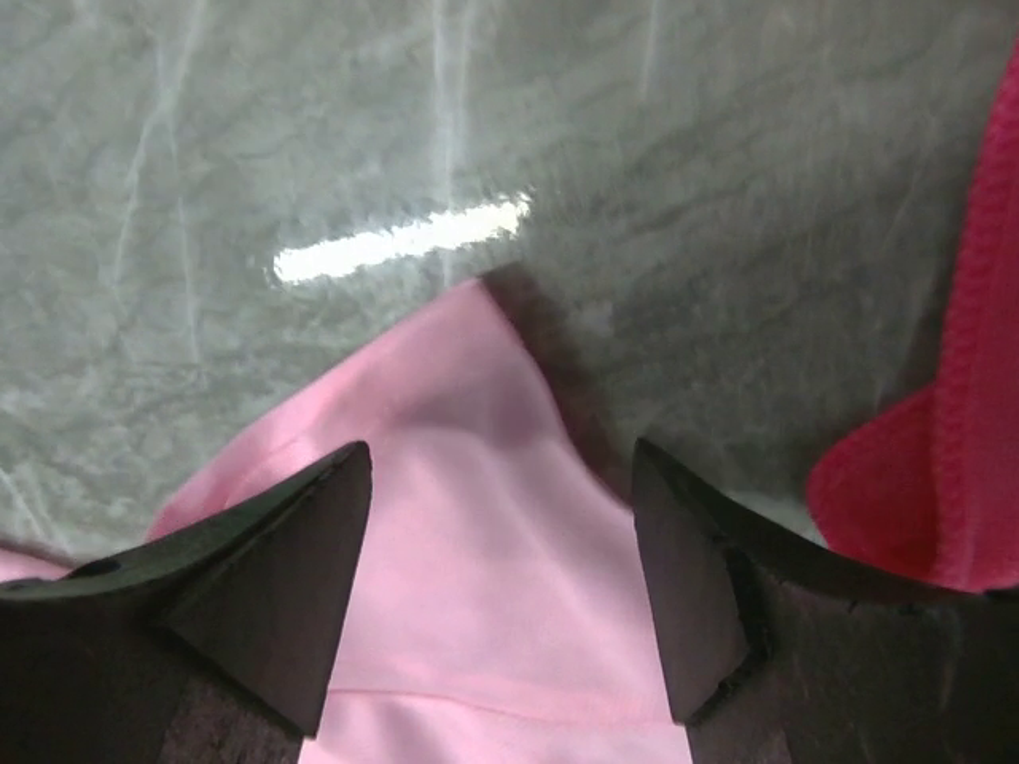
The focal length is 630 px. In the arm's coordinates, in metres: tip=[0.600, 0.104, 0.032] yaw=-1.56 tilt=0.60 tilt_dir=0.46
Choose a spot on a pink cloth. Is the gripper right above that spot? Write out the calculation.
Pink cloth: at (497, 643)
Spot straight below the gripper: (511, 441)
Offset right in the picture ~ -0.005 m
Offset up in the picture ~ -0.066 m
Picture right, in the arm's axes = (cos(yaw), sin(yaw)) = (cos(-1.56), sin(-1.56)) = (0.011, -1.000)
Picture up, in the arm's axes = (-sin(yaw), cos(yaw)) = (1.000, 0.011)
Move = offset right * picture right + offset up * picture up = -0.005 * (0.011, -1.000) + (-0.066) * (1.000, 0.011) = (-0.066, 0.004) m
Goal = tip + move = (0.600, 0.104) + (-0.066, 0.004) = (0.534, 0.108) m
Length of the move = sqrt((-0.066)**2 + 0.004**2) = 0.066 m
Lined up (within 0.02 m)? 0.066 >= 0.02, so no
